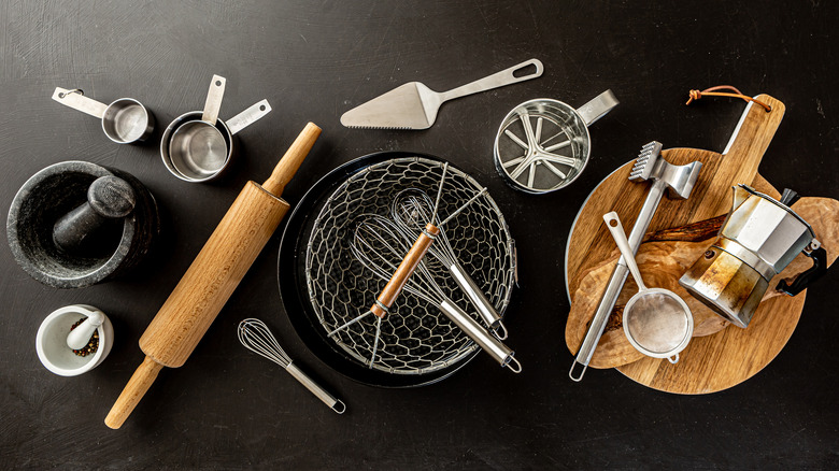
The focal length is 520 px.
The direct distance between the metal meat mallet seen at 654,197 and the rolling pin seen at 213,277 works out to 513 mm.
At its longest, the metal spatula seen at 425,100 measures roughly 265 mm.
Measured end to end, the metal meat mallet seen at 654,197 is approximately 267 mm.
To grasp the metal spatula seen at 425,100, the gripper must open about 55 mm.
